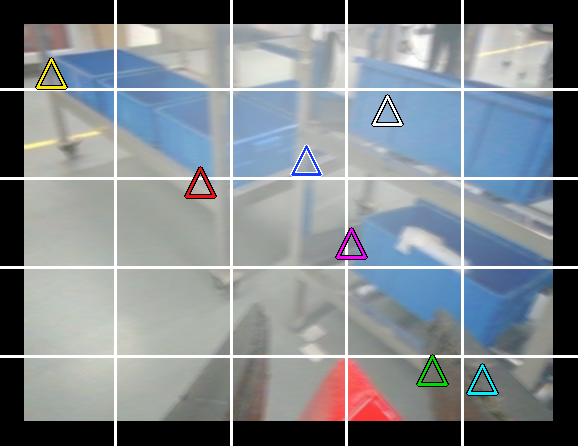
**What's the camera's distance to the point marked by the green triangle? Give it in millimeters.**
Around 87 millimeters.

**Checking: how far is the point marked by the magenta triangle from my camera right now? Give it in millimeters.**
1509 millimeters or so.

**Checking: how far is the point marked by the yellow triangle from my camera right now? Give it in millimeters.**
I'd estimate 2322 millimeters.

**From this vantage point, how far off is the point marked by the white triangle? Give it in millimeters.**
That's 1005 millimeters.

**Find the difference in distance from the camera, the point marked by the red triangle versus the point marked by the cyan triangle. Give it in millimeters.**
1437 millimeters.

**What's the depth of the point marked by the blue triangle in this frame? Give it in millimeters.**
I'd say 1174 millimeters.

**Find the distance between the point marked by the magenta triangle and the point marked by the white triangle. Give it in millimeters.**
Around 594 millimeters, point to point.

